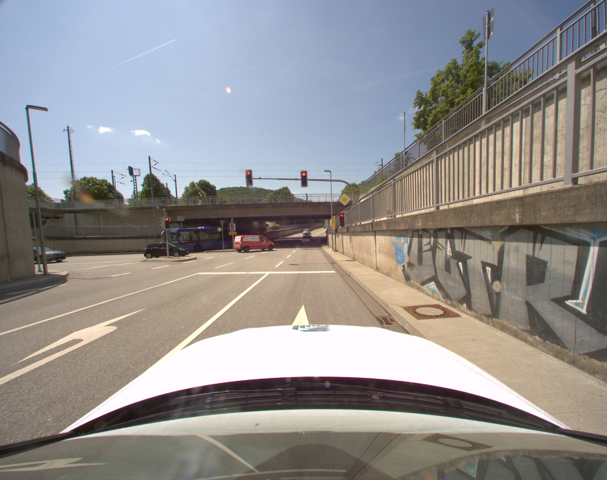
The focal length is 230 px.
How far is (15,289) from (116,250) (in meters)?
26.2

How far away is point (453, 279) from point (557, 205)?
2.20 meters

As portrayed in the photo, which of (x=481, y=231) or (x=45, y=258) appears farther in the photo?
(x=45, y=258)

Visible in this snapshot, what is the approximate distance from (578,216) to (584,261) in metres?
0.46

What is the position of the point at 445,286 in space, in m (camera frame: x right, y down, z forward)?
(2.70, 0.91, 4.44)

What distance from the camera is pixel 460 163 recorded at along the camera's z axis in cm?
391

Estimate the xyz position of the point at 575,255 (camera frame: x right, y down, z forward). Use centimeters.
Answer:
(267, 16, 227)

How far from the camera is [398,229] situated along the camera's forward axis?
6.74 meters

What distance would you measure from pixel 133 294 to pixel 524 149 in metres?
8.89

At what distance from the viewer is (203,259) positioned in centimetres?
1829

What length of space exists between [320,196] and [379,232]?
26338mm

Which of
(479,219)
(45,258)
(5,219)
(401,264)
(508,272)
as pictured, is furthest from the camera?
(45,258)

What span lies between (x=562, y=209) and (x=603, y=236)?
36 cm

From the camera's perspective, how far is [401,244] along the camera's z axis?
21.6 ft

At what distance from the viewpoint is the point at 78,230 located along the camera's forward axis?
98.8ft

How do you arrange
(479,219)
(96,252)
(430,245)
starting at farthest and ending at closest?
(96,252) > (430,245) > (479,219)

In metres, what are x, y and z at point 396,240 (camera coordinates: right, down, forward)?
(2.71, 0.05, 6.93)

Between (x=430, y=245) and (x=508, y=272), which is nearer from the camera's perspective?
(x=508, y=272)

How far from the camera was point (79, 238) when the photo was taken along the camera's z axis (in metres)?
28.0

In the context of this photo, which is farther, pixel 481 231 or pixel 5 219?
pixel 5 219

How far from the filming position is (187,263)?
15.3 meters

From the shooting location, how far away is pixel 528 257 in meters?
2.76

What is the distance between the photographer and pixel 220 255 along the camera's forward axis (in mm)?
21686
